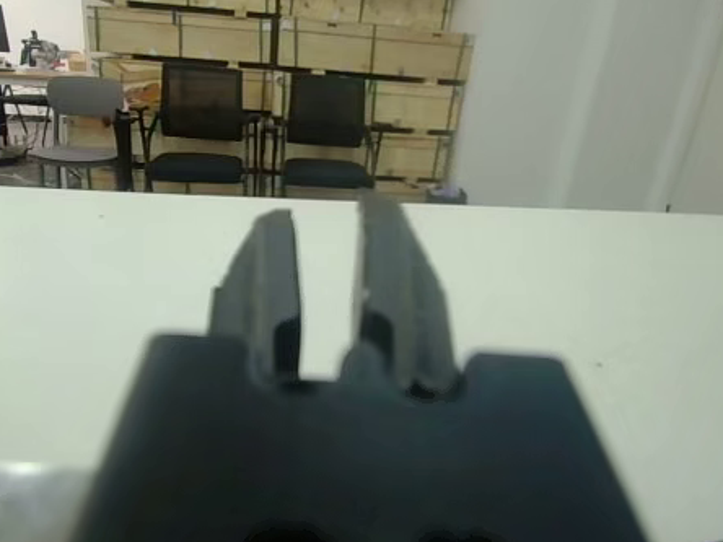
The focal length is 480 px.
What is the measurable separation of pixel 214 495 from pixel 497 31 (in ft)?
9.661

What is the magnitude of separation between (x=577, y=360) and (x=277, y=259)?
0.313 metres

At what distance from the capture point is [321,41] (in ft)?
9.286

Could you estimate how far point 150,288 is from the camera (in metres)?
0.380

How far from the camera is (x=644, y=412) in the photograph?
0.299 metres

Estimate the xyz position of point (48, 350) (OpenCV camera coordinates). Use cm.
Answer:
(-19.6, 5.0, 28.8)

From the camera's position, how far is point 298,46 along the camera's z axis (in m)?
2.826

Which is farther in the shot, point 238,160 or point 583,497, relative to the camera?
point 238,160

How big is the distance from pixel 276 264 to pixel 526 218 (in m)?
0.645

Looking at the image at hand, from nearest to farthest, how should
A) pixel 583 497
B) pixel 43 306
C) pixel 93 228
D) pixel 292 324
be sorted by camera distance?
pixel 583 497 → pixel 292 324 → pixel 43 306 → pixel 93 228

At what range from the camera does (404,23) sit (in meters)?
2.829

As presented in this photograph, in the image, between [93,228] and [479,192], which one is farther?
[479,192]

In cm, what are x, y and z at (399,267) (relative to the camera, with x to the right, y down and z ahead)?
(0.7, -0.1, 8.6)

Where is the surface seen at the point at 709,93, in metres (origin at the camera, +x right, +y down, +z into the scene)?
(1.539, -0.790, 2.214)

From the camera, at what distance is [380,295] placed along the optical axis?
0.079 meters

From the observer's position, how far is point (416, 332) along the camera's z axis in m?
0.074

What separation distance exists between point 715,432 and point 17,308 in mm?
454

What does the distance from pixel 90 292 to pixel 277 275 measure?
0.341m

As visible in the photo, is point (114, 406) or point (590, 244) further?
point (590, 244)

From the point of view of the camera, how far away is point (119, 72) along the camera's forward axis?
8.452ft

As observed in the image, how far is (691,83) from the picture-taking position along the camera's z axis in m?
2.249

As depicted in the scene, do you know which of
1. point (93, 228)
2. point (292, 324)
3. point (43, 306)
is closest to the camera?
point (292, 324)

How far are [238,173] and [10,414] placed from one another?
235.6 cm
